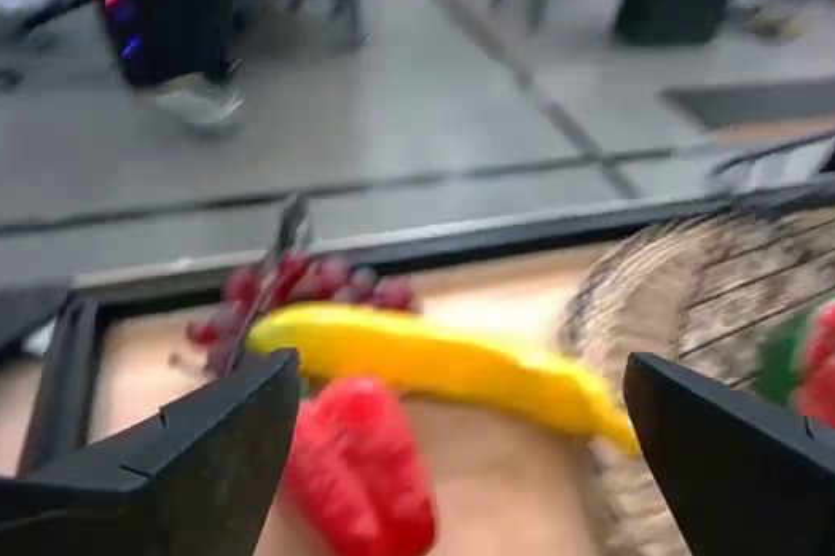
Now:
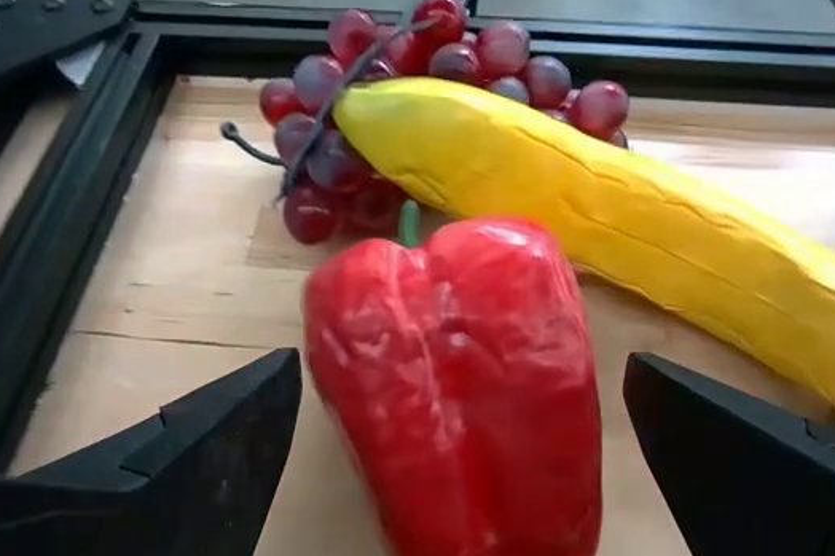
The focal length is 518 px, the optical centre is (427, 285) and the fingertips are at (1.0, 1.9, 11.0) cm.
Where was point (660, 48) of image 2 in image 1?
[425, 247]
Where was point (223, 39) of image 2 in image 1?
[145, 297]
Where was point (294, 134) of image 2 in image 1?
[220, 349]
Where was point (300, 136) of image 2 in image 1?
[225, 349]
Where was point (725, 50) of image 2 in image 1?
[463, 239]
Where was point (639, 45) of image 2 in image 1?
[413, 247]
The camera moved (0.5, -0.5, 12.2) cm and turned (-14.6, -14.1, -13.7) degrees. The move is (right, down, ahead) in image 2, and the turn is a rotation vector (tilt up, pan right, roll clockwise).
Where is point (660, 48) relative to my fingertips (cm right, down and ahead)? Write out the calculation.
Same point in image 1: (425, 247)
Lens distortion: small
With the camera's turn undone = (425, 247) rotated by (14.6, 14.1, 13.7) degrees = (585, 123)
Disparity in x = 585 - 660 = -75 px
Pixels from centre = 585 - 427 = 158 px
Depth = (focal length × move right - pixels from centre × move ahead) / disparity = (518 × 0.5 - 158 × 12.2) / (-75) = (259 - 1927.6) / (-75) = -1668.6 / (-75) = 22.2 cm
Right of the camera ≈ 10.2 cm
Down from the camera ≈ -10.3 cm
Offset = (right, down, depth) - fingertips = (10.2, -10.3, 22.2) - (1.0, 1.9, 11.0) = (9.2, -12.2, 11.2) cm
Between the fingers? no
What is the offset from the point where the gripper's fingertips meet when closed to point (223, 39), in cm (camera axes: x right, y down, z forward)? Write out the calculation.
Same point in image 1: (145, 297)
Lens distortion: small
With the camera's turn undone = (145, 297) rotated by (14.6, 14.1, 13.7) degrees = (305, 119)
Disparity in x = 305 - 223 = 82 px
Pixels from centre = 305 - 427 = -122 px
Depth = (focal length × move right - pixels from centre × move ahead) / disparity = (518 × 0.5 - (-122) × 12.2) / 82 = (259 - (-1488.4)) / 82 = 1747.4 / 82 = 21.3 cm
Right of the camera ≈ -8.4 cm
Down from the camera ≈ -10.3 cm
Offset = (right, down, depth) - fingertips = (-8.4, -10.3, 21.3) - (1.0, 1.9, 11.0) = (-9.4, -12.2, 10.3) cm
Between the fingers? no
